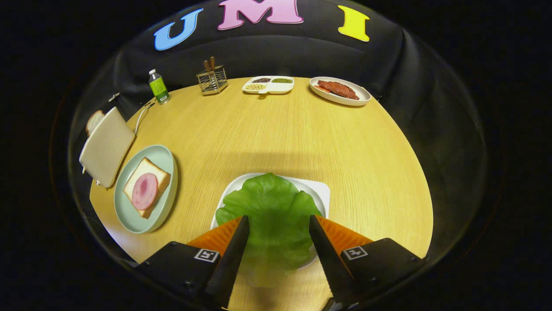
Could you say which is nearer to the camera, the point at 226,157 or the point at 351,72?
the point at 226,157

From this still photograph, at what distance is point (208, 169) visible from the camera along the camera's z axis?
0.22 metres

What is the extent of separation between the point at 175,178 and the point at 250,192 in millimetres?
137

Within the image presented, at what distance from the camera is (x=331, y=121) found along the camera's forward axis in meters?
0.30

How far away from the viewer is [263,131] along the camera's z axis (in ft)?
0.92

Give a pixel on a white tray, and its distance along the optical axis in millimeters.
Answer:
(319,191), 183 millimeters

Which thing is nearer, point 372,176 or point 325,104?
point 372,176

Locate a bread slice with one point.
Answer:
[94,121]

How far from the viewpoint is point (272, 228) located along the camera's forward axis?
13.8cm

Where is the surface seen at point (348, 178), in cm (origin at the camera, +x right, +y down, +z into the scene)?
(11.3, 4.0, 20.0)

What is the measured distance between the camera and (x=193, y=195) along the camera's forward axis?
18.6 cm

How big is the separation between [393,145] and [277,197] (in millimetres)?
298

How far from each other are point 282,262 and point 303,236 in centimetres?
4.2

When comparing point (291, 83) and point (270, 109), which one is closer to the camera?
point (270, 109)

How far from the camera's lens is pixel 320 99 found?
37.9 cm

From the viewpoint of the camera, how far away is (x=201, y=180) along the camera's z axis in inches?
8.09

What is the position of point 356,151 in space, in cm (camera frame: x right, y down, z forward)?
(15.0, -1.0, 23.9)

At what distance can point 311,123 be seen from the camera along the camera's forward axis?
296 millimetres

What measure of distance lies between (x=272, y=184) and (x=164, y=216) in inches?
7.02
